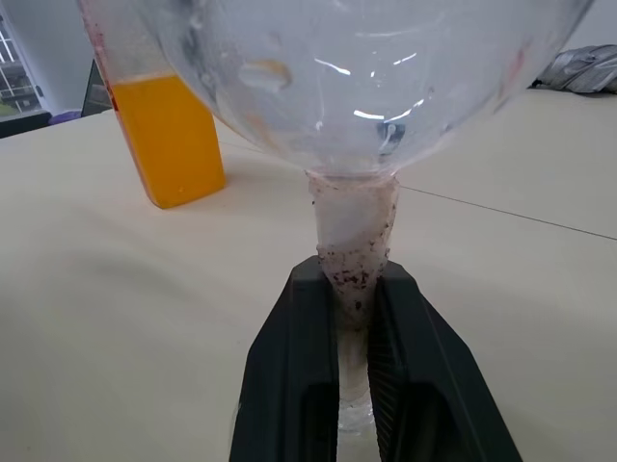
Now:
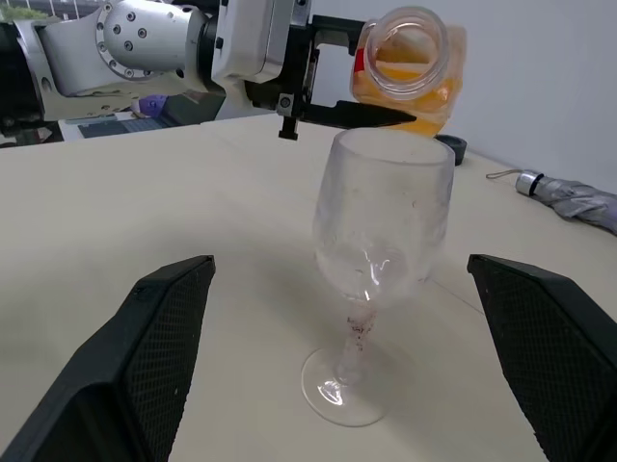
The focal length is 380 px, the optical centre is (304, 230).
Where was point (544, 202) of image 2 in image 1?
[555, 88]
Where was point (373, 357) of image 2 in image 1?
hidden
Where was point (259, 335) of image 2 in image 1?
[152, 341]
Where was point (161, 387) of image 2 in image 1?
on the gripper
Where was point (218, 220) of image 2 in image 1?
[116, 202]
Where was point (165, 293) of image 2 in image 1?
on the gripper
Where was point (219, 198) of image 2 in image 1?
[124, 180]
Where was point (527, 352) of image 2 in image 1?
on the gripper
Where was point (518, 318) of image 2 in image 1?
on the gripper
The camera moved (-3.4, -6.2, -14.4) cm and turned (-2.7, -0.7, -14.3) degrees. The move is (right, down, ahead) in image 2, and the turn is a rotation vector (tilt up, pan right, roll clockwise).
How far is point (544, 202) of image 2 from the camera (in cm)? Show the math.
Same point in image 1: (555, 88)
Lens distortion: small
Without the rotation = (555, 88) rotated by (2.7, 0.7, 14.3) degrees = (596, 135)
Shift in y = 135 - 202 = -67 px
Pixels from centre = 135 - 230 = -95 px
Depth = (focal length * move down - pixels from centre * move ahead) / shift = (380 * (-6.2) - (-95) * (-14.4)) / (-67) = (-2356 - 1368) / (-67) = -3724 / (-67) = 55.6 cm
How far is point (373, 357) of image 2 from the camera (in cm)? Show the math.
Same point in image 1: hidden, so can't triangulate
Depth ~ 29.1 cm
